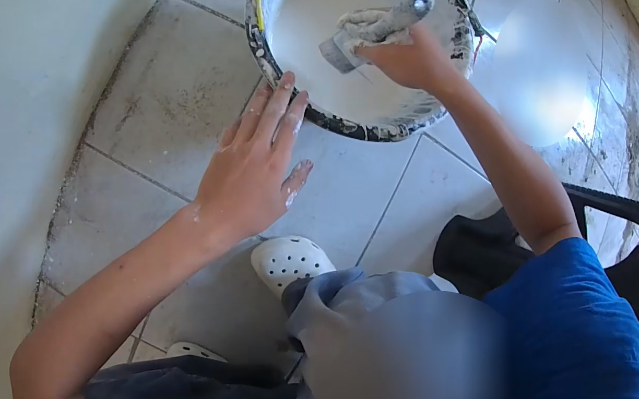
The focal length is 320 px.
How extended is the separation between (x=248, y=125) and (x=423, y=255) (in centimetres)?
46.4

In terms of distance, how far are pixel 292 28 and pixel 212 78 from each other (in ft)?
0.549

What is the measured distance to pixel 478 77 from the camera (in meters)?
0.620

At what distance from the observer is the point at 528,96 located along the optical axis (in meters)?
0.659

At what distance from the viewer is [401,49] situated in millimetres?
272

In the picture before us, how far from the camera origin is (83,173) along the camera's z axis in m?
0.451

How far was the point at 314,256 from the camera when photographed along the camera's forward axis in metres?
0.526

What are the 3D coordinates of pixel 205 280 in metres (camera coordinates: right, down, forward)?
(-0.197, 0.146, 0.526)

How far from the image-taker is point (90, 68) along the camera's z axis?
1.206 feet

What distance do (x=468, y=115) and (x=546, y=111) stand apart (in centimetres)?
64.5

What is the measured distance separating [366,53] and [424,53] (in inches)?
2.47

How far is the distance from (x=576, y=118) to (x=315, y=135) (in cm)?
81.8

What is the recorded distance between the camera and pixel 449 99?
26.9 centimetres

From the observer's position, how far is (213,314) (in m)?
0.538

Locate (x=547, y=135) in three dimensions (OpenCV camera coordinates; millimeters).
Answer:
(613, -156, 688)

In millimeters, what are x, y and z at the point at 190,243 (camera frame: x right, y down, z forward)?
(-103, 37, 244)

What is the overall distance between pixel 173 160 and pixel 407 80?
392mm

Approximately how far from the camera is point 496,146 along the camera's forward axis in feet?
0.890
